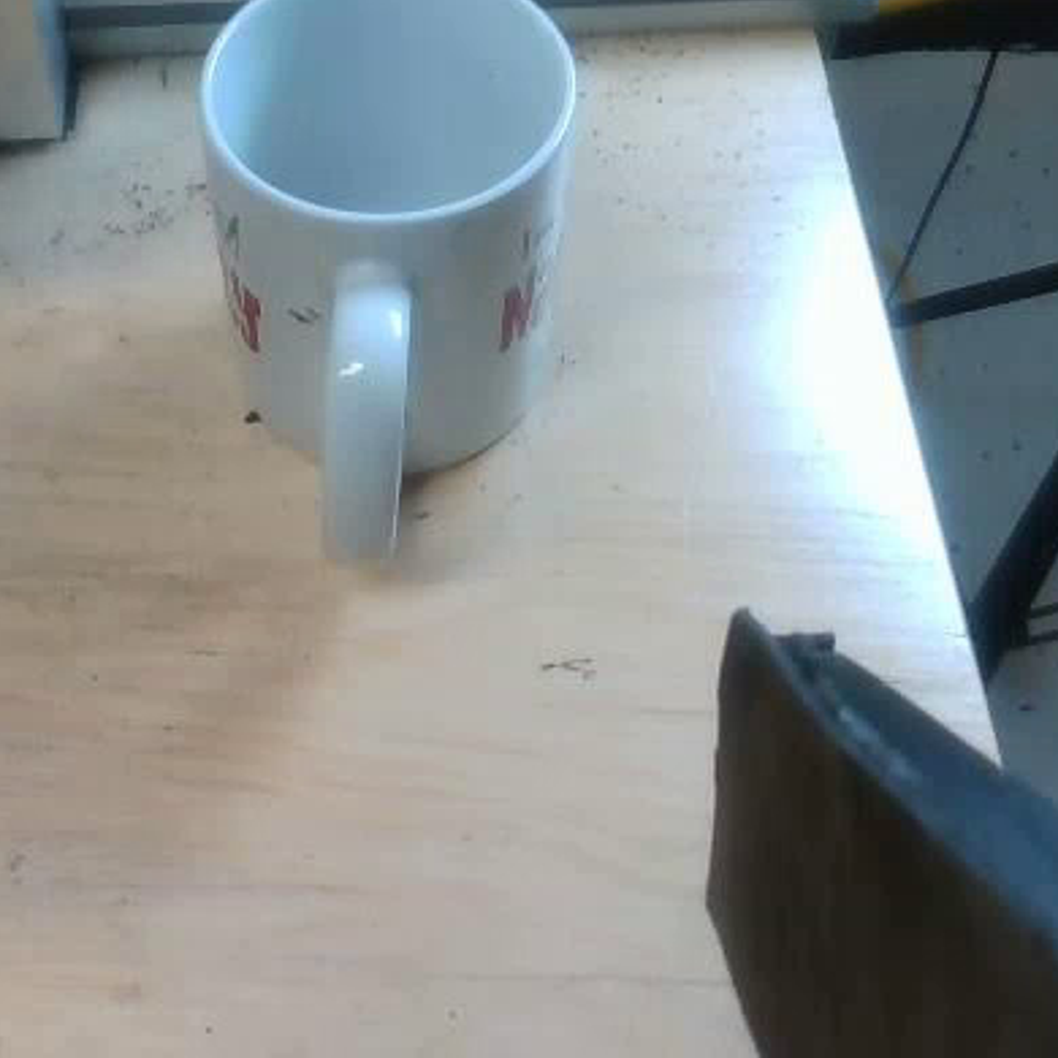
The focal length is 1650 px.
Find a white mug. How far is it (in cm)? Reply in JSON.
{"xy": [397, 191], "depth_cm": 42.7}
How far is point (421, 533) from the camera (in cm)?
40.1
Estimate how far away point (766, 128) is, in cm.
47.2
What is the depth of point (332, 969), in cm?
34.2
